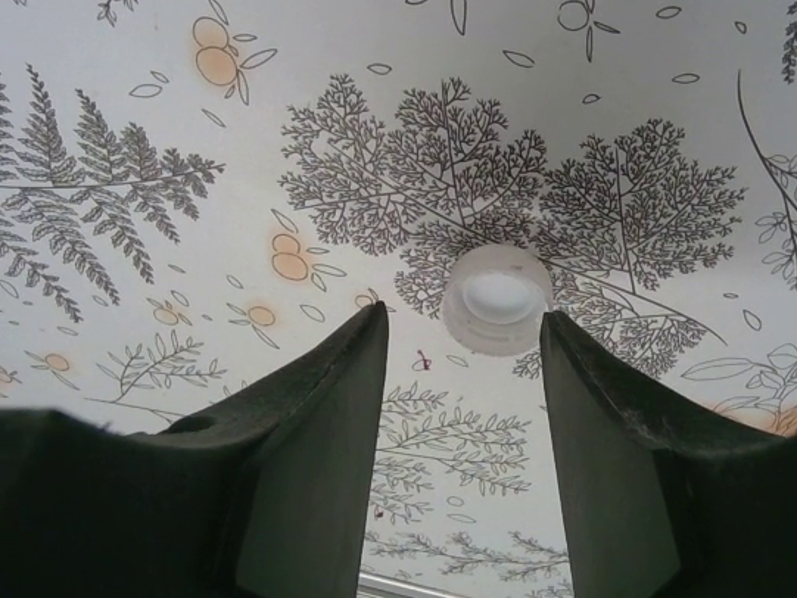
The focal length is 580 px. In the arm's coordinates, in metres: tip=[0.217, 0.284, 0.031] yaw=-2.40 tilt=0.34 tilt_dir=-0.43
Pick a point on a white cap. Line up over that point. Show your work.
White cap: at (498, 295)
Spot straight below the gripper: (471, 285)
Error right in the picture ≈ 0.008 m
Error up in the picture ≈ -0.002 m
Picture right, in the arm's axes = (cos(yaw), sin(yaw)) = (cos(-2.40), sin(-2.40)) = (-0.737, -0.675)
Picture up, in the arm's axes = (-sin(yaw), cos(yaw)) = (0.675, -0.737)
Move = error right × picture right + error up × picture up = 0.008 × (-0.737, -0.675) + (-0.002) × (0.675, -0.737) = (-0.007, -0.004) m
New position = tip + move = (0.217, 0.284) + (-0.007, -0.004) = (0.210, 0.280) m
Length of the move = √((-0.007)² + (-0.004)²) = 0.008 m
Already lined up (within 0.02 m)? 0.008 < 0.02, so yes
